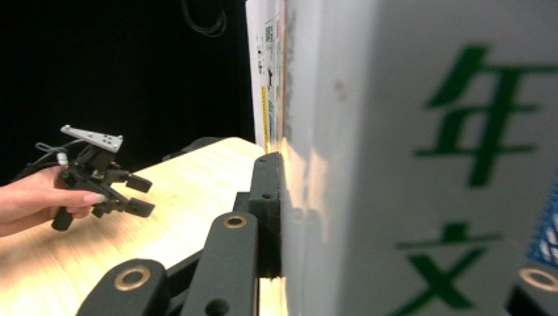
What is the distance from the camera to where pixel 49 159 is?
417 mm

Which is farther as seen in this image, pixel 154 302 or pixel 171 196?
pixel 171 196

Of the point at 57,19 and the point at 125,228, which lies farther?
the point at 57,19

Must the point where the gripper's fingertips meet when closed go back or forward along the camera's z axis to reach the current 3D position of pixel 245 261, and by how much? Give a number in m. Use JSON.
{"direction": "back", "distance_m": 0.044}

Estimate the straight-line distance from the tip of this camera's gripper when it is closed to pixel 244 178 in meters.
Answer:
0.514

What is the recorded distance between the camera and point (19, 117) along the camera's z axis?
1.106 m

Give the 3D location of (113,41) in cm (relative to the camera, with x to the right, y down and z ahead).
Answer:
(-73.1, -51.7, 126.2)

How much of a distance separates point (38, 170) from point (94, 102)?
1.052 m

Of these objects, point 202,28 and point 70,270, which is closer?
point 70,270

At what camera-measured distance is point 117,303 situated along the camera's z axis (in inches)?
2.28

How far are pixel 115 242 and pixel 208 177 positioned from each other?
0.735 feet

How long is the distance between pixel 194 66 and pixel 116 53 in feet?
1.387

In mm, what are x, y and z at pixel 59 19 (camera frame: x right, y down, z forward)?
(-838, -532, 1089)

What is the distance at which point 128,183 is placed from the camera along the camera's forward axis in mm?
506

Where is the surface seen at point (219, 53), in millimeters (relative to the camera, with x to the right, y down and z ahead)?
(-353, -624, 1705)

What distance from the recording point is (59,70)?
114.6 cm

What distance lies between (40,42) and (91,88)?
0.242m

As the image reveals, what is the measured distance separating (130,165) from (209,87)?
2.109 ft

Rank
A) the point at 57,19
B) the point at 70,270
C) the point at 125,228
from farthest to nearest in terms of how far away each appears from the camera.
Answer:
the point at 57,19 → the point at 125,228 → the point at 70,270

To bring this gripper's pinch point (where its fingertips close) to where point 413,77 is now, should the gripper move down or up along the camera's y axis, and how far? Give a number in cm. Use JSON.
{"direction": "up", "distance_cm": 1.8}

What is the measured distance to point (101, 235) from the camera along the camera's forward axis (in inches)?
18.21

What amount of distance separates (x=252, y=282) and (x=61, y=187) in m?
0.465

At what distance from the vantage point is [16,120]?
1.102 metres

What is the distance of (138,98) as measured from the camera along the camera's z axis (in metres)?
1.458

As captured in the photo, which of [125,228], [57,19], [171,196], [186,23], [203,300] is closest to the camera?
[203,300]

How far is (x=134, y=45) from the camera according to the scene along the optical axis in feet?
4.383

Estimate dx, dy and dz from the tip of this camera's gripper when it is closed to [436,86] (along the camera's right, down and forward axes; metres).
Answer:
(0.013, -0.017, -0.073)
